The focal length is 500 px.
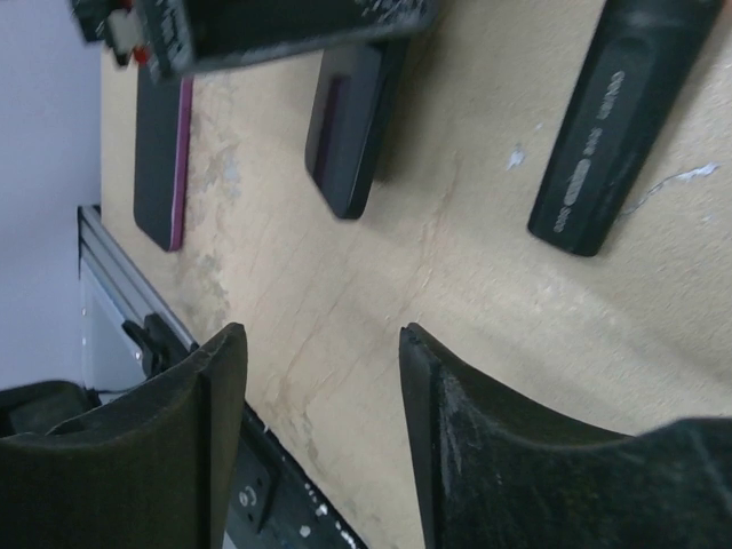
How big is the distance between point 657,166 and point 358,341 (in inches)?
5.96

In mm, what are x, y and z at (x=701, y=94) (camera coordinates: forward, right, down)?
(140, 90, -48)

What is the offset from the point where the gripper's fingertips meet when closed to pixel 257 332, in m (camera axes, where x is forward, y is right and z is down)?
(0.173, -0.058, 0.020)

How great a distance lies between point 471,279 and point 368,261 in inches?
2.22

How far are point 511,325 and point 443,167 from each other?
0.067m

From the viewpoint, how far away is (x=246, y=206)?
0.996 ft

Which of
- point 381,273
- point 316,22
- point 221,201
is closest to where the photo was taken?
point 316,22

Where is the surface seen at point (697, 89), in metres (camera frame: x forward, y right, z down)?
(0.140, 0.089, -0.050)

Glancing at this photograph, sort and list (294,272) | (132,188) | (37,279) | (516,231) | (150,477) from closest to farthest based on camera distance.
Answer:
(150,477) → (516,231) → (294,272) → (132,188) → (37,279)

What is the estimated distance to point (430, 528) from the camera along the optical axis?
10.4cm

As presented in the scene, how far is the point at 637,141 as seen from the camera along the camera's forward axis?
5.56 inches

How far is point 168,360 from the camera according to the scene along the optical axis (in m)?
0.408

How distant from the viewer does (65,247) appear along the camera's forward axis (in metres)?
0.536

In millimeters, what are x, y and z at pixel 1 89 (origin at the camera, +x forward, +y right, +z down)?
(414, -322, -164)

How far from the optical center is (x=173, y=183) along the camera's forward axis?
13.81 inches

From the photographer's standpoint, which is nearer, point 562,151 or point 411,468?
point 562,151

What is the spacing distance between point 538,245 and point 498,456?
0.128 meters

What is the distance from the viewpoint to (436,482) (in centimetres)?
9.8

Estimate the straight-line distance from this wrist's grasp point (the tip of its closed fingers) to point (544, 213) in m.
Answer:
0.080

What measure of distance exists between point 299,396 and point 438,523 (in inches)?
8.43

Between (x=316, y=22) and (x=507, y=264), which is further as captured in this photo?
(x=507, y=264)

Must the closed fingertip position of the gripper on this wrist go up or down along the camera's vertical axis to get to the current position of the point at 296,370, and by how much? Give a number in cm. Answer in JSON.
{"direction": "down", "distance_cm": 4.0}

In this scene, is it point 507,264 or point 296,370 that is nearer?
point 507,264

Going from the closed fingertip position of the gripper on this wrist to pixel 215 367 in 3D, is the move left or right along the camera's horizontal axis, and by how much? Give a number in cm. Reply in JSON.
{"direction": "left", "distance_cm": 1.9}

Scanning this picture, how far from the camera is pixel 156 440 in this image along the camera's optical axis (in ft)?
0.220

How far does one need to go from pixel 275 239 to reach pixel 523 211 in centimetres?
15.3

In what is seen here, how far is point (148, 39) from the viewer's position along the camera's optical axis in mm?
110
